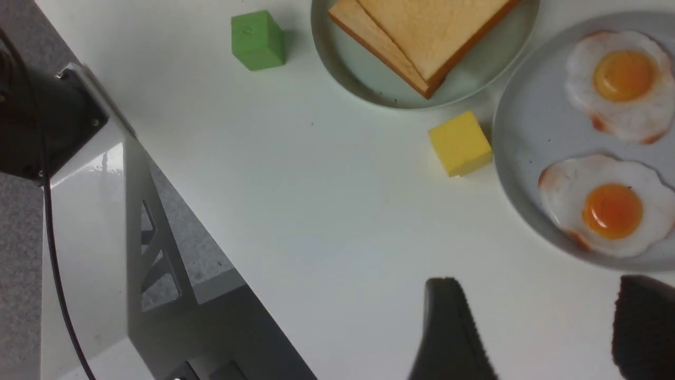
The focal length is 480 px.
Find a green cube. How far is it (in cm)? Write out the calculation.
Position in the image: (259, 50)
Edge pixels: (232, 46), (283, 35)
Span in pixels = √((283 - 232)² + (46 - 35)²) = 52 px
Actual span ≈ 4.8 cm
Distance from the camera = focal length × actual span / span in pixels = 480 × 4.8 / 52 = 44.3 cm
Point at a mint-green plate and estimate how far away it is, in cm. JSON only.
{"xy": [355, 66], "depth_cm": 41.8}
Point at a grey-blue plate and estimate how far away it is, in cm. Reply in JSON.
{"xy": [545, 133], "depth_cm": 36.6}
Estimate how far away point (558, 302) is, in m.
0.345
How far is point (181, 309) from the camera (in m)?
0.573
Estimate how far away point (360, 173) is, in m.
0.402
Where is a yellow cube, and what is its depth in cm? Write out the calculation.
Position in the image: (460, 143)
Edge pixels: (448, 120), (473, 170)
Span in pixels = √((473 - 448)² + (170 - 120)²) = 56 px
Actual span ≈ 4.3 cm
Distance from the camera = focal length × actual span / span in pixels = 480 × 4.3 / 56 = 36.9 cm
